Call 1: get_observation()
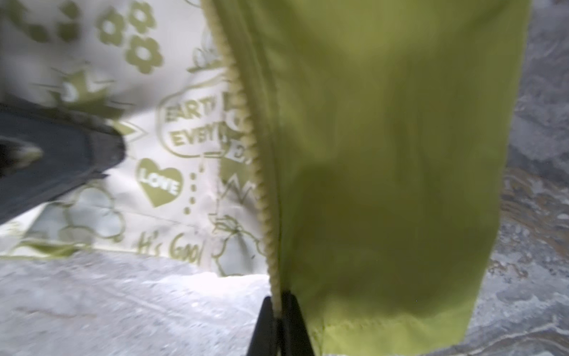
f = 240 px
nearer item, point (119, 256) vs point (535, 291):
Point (535, 291)
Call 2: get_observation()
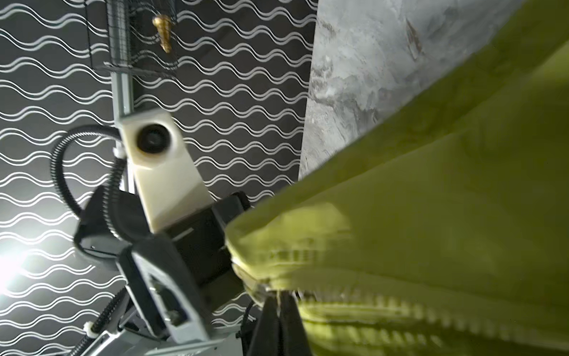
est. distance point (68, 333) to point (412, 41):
90 cm
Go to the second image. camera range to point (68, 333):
59 cm
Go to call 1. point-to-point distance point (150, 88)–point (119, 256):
10 cm
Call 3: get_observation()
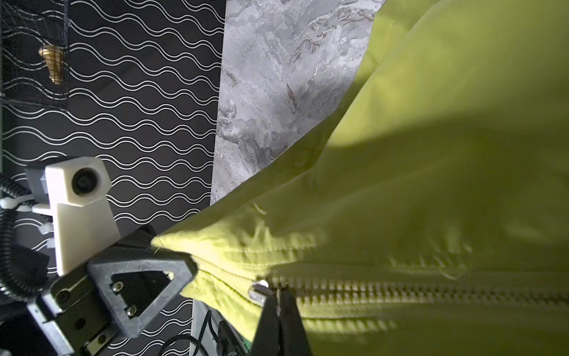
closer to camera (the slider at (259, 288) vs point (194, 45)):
The slider at (259, 288)
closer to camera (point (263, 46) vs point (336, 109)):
Point (336, 109)
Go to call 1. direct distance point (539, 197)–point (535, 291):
4 cm
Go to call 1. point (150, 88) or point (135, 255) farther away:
Point (135, 255)
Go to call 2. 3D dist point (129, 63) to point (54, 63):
13 cm
